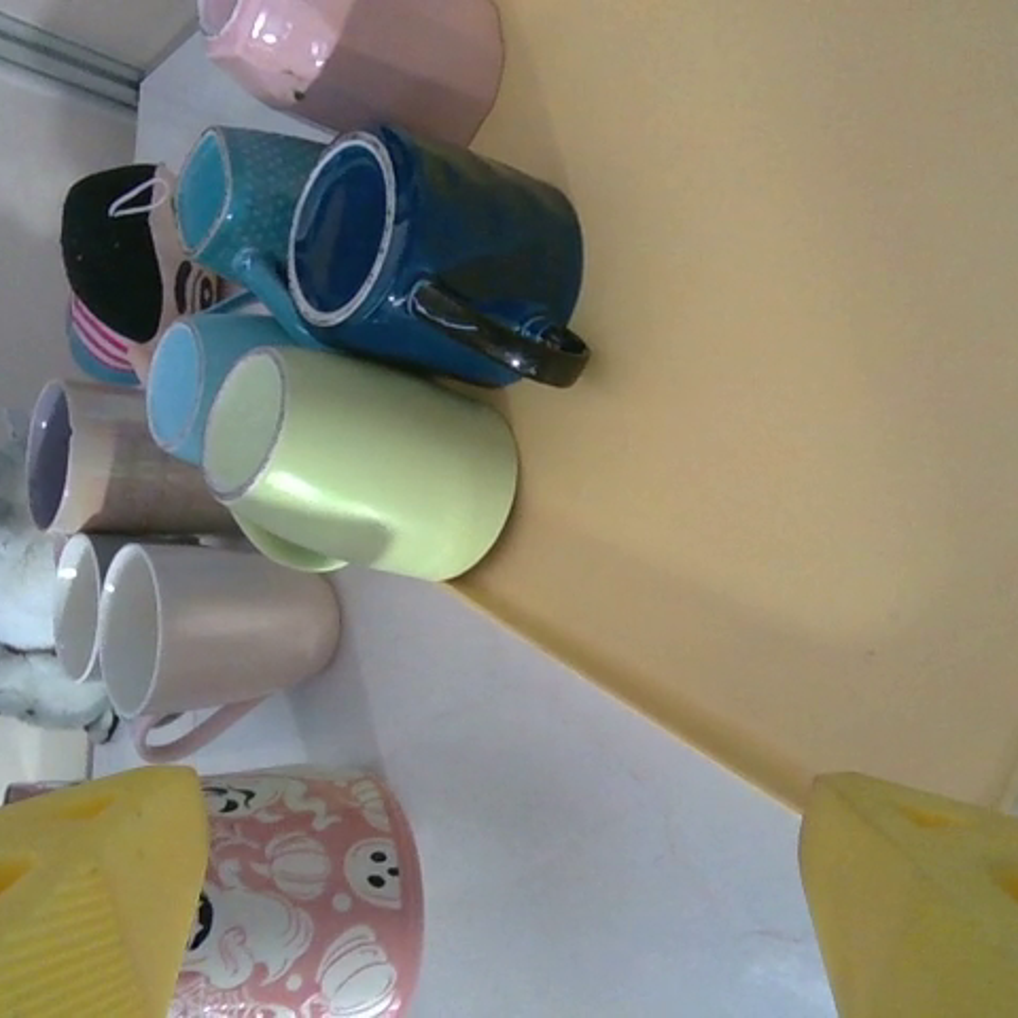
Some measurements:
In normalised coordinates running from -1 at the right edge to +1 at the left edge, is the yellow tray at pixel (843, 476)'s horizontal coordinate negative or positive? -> negative
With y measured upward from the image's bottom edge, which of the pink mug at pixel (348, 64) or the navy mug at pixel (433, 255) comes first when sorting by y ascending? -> the navy mug
